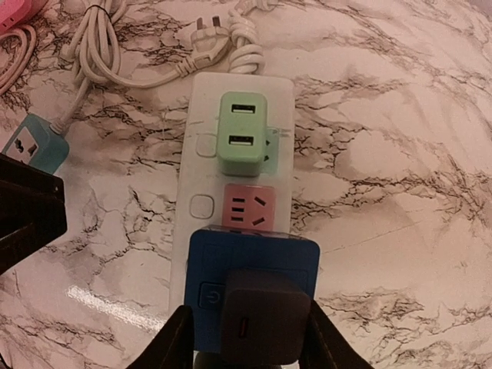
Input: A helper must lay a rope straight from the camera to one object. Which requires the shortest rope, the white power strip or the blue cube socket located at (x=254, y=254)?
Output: the blue cube socket
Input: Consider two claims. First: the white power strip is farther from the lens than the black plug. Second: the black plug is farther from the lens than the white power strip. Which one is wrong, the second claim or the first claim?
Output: the second claim
